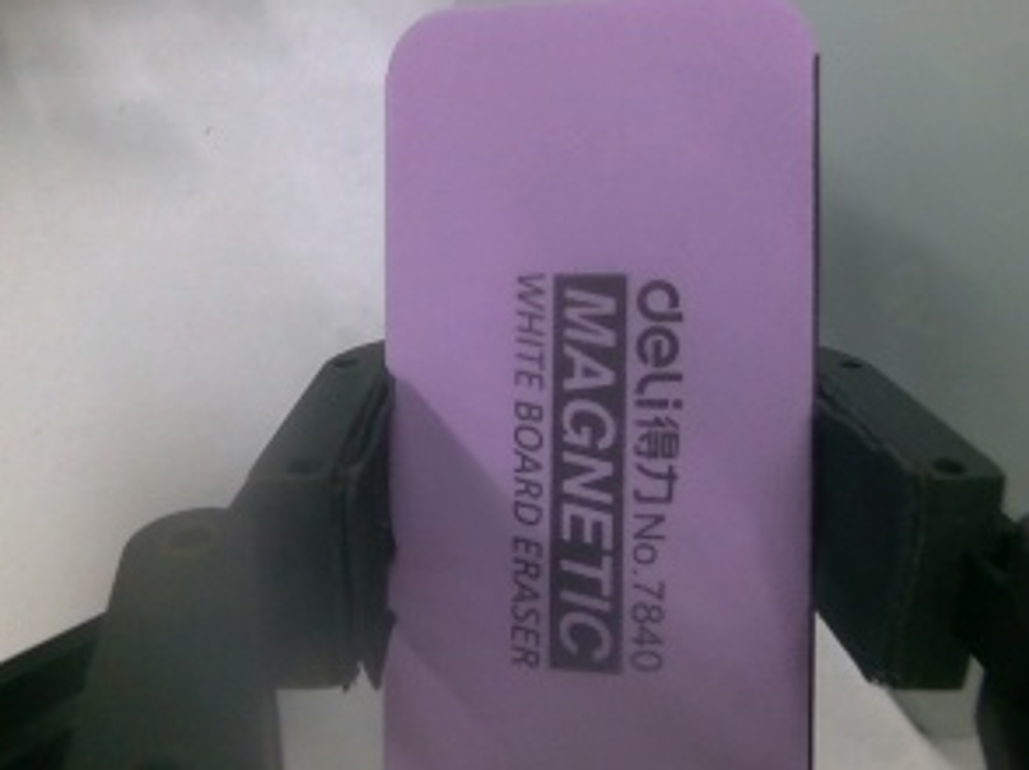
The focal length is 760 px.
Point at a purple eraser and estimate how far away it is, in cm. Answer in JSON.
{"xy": [600, 120], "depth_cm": 8.0}
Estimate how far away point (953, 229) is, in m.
0.12
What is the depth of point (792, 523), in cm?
7.6
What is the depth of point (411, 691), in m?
0.08
